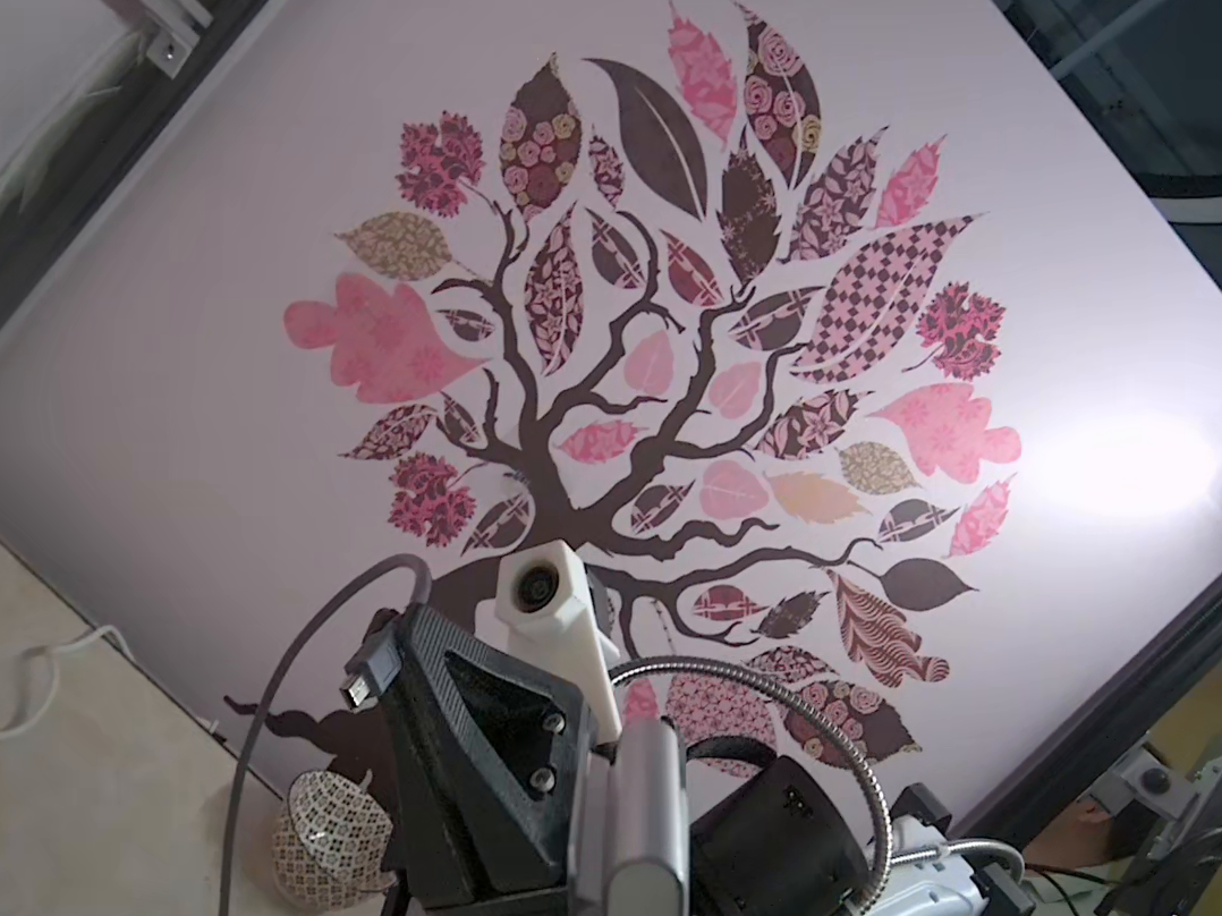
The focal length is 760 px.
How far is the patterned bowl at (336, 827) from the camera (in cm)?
60.4
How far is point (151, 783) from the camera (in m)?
0.593
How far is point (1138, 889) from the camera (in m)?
0.624
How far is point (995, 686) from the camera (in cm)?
78.1
